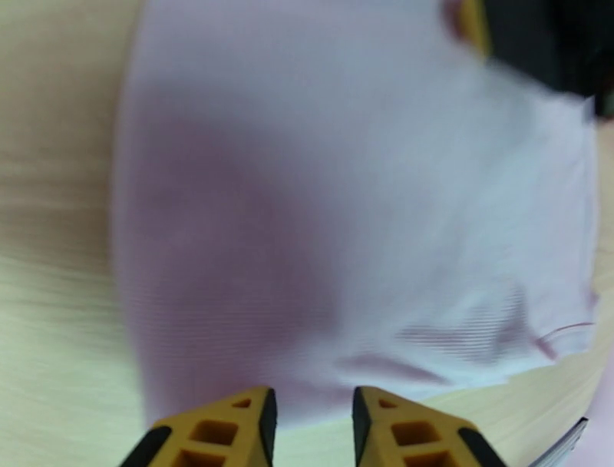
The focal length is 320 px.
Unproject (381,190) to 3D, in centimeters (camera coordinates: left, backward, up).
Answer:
(-2.9, -12.8, 2.0)

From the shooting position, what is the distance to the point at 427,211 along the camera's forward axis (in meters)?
0.137

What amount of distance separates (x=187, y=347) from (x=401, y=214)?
0.333ft

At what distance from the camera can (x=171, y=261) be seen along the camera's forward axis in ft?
0.345

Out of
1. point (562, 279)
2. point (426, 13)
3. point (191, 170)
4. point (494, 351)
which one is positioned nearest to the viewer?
point (191, 170)

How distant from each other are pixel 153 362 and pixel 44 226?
6.8 centimetres

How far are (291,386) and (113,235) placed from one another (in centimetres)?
9.2

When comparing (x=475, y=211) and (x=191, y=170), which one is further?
(x=475, y=211)

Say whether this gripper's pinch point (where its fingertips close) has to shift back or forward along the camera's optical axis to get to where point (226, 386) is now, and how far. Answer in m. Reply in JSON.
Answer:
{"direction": "forward", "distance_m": 0.026}

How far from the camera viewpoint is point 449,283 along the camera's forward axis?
146 mm

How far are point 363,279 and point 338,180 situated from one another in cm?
4.1

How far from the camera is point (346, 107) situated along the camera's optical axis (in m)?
0.120

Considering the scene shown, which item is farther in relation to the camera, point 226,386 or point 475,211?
point 475,211

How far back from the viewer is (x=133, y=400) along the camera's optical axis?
4.07 inches

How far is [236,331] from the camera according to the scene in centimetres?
11.5

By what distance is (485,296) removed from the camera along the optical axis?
15.7 cm

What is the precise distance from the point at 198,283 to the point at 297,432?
0.083m

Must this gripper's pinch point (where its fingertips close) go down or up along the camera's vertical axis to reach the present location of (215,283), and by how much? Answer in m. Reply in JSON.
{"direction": "up", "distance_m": 0.033}

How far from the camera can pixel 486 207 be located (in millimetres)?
150

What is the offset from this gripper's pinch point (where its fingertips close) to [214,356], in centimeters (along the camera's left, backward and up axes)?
(3.9, -2.3, 0.4)

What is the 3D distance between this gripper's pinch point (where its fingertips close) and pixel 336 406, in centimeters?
5.2

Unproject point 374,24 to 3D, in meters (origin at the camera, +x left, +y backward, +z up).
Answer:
(-0.029, -0.120, 0.099)

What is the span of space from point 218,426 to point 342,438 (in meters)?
0.094

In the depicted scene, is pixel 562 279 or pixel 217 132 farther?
pixel 562 279

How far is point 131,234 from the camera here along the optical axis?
0.326ft

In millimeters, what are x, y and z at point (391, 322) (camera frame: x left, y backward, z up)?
(-36, -137, -37)

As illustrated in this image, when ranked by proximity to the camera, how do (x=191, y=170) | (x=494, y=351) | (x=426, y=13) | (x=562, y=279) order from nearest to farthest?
(x=191, y=170) → (x=426, y=13) → (x=494, y=351) → (x=562, y=279)
